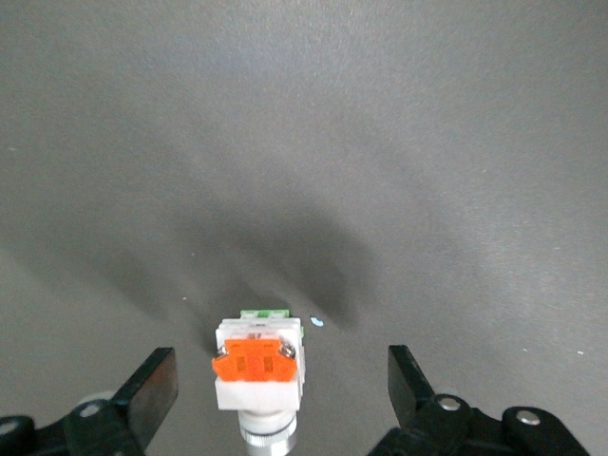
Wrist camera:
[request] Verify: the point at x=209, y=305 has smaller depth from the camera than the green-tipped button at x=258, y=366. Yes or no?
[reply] No.
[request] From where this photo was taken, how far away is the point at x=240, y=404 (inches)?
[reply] It's roughly 6.2 in from the lens.
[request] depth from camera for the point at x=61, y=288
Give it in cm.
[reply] 18.7 cm.
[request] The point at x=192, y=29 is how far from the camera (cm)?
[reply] It's roughly 15.1 cm from the lens.
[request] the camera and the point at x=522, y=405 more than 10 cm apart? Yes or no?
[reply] Yes.
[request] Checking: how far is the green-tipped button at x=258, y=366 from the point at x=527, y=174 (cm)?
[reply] I'd say 13.8 cm.
